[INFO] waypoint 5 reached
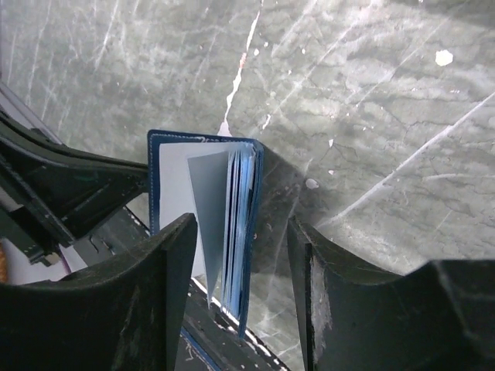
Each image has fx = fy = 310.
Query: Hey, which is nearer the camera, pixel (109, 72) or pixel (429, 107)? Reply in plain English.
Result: I'd say pixel (429, 107).
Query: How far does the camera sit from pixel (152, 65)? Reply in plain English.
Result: 10.7in, roughly.
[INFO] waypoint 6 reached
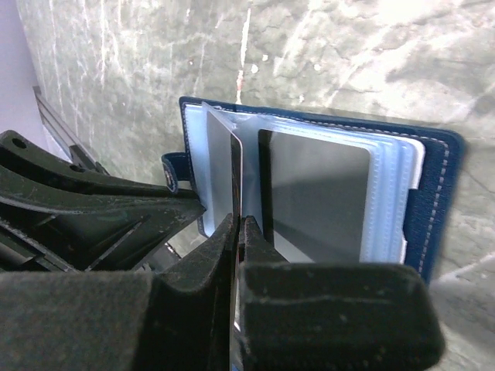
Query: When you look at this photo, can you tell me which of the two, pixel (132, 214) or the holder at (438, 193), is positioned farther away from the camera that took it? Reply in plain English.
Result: Looks like pixel (132, 214).
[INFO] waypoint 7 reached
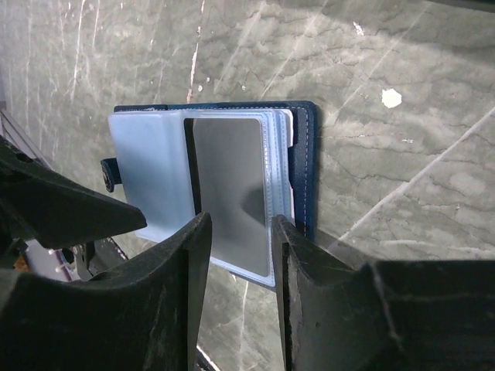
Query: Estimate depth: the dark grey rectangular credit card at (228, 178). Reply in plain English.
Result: It's roughly 6.4in from the lens.
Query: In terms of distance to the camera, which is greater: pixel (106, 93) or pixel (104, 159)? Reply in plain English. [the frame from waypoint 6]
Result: My answer is pixel (104, 159).
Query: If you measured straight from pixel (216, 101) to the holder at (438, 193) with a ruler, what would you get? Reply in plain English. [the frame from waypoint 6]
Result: Best guess: 4.8in.
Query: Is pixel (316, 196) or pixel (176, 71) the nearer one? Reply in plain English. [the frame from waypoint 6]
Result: I'd say pixel (316, 196).
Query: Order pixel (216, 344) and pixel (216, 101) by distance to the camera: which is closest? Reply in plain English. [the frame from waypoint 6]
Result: I'd say pixel (216, 344).
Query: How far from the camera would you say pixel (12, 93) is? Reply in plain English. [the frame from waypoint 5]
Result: Depth: 19.6in.
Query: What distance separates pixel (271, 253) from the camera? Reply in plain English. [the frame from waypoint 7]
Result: Roughly 6.3in from the viewpoint.
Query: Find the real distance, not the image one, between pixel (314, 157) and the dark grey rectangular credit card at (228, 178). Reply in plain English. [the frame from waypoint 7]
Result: Looks like 1.9in.
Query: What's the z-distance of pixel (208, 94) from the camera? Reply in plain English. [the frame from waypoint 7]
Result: 7.1in or so.
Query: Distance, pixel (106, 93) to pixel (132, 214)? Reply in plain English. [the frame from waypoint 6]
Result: Around 7.0in.
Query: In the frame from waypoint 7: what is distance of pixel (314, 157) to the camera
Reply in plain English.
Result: Close to 5.4in.
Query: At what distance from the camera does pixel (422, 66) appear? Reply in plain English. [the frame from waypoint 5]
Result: Around 5.9in.
